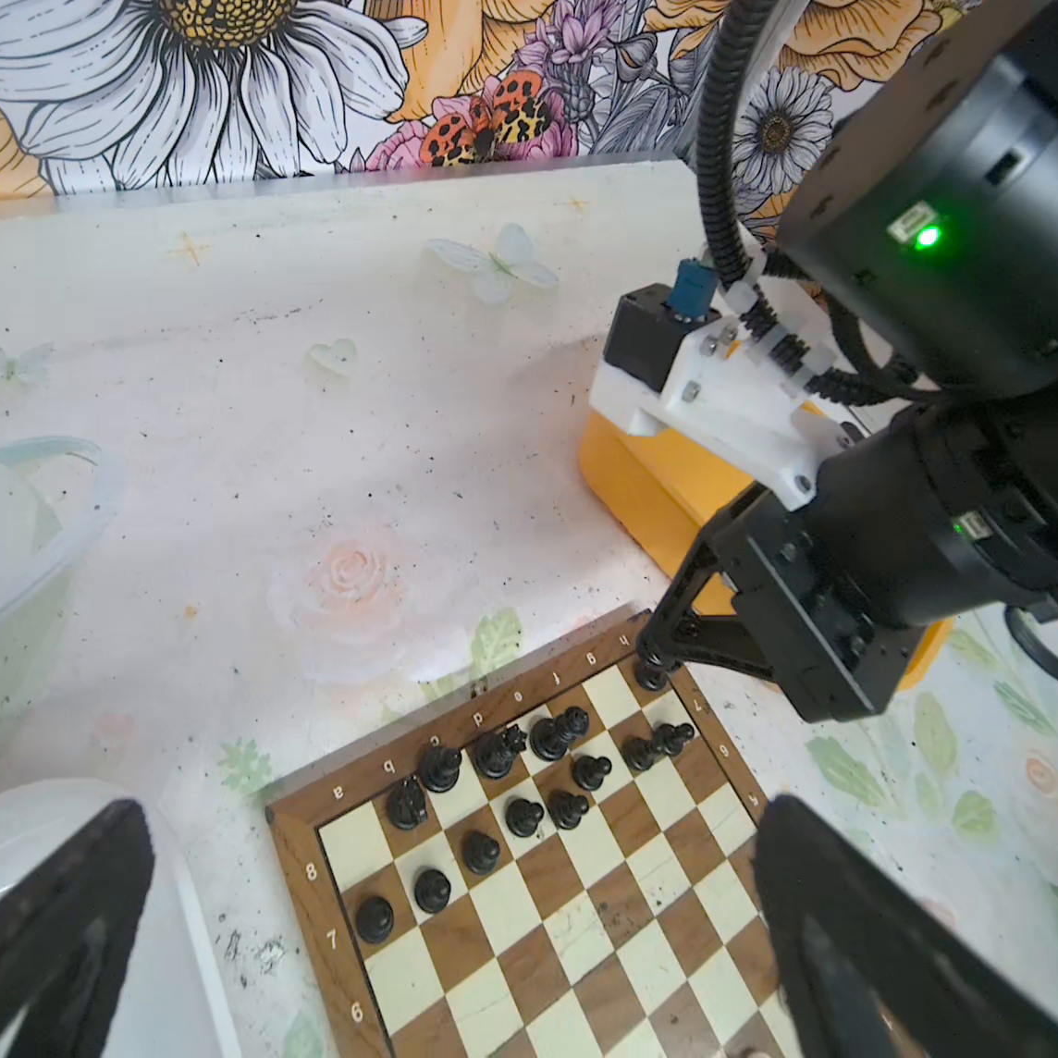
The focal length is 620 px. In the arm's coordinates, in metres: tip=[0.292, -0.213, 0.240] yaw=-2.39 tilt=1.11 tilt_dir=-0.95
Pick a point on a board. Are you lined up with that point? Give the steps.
Board: pixel (599, 948)
Going straight down, the gripper lands at: (327, 925)
Error right in the picture ≈ 0.122 m
Error up in the picture ≈ -0.009 m
Picture right, in the arm's axes = (cos(yaw), sin(yaw)) = (cos(-2.39), sin(-2.39)) = (-0.731, -0.683)
Picture up, in the arm's axes = (-sin(yaw), cos(yaw)) = (0.683, -0.731)
Move = error right × picture right + error up × picture up = 0.122 × (-0.731, -0.683) + (-0.009) × (0.683, -0.731) = (-0.095, -0.077) m
Target = tip + move = (0.292, -0.213) + (-0.095, -0.077) = (0.197, -0.290) m
Distance to move = √((-0.095)² + (-0.077)²) = 0.122 m
Lined up (within 0.02 m)? 0.122 ≥ 0.02, so no
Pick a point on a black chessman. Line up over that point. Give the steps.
Black chessman: pixel (556, 731)
Going straight down, the gripper lands at: (327, 925)
Error right in the picture ≈ 0.104 m
Error up in the picture ≈ 0.075 m
Picture right, in the arm's axes = (cos(yaw), sin(yaw)) = (cos(-2.39), sin(-2.39)) = (-0.731, -0.683)
Picture up, in the arm's axes = (-sin(yaw), cos(yaw)) = (0.683, -0.731)
Move = error right × picture right + error up × picture up = 0.104 × (-0.731, -0.683) + 0.075 × (0.683, -0.731) = (-0.025, -0.126) m
Target = tip + move = (0.292, -0.213) + (-0.025, -0.126) = (0.267, -0.339) m
Distance to move = √((-0.025)² + (-0.126)²) = 0.128 m
Lined up already (within 0.02 m)? 0.128 ≥ 0.02, so no
